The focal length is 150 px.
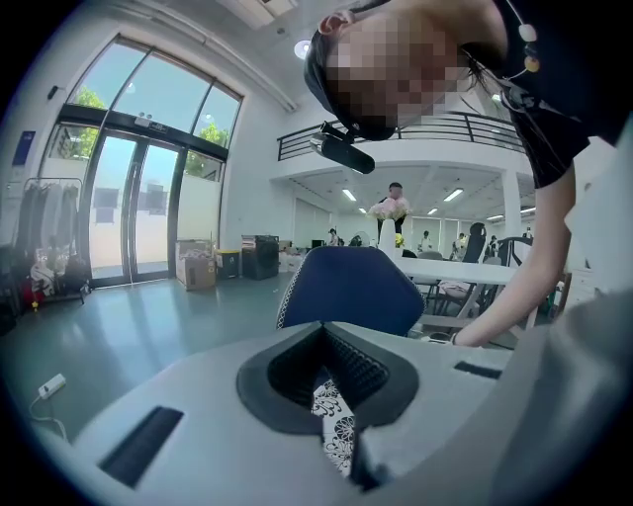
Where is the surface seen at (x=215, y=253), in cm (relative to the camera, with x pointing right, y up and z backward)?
(-192.7, -5.7, -244.8)

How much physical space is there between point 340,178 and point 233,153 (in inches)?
106.98

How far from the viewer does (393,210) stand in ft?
2.032

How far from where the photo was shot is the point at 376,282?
1.324 ft

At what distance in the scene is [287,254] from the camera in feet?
11.355

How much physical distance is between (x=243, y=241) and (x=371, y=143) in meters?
3.084

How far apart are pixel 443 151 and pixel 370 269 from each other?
10.001ft

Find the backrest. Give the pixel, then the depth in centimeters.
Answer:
(346,288), 37.8 centimeters

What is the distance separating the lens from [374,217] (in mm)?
703

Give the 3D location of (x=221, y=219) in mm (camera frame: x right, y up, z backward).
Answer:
(-2034, 639, -2750)

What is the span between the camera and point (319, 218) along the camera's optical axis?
621.9 centimetres

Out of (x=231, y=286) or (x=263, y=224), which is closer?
(x=231, y=286)

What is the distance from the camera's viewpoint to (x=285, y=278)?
297.5 centimetres

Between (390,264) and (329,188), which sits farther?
(329,188)

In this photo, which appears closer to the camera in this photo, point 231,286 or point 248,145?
point 231,286

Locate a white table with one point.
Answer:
[465,270]

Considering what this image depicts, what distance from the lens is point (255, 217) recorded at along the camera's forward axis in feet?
10.910

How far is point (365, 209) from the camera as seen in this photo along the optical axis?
6296 mm

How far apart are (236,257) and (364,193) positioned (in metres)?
4.291
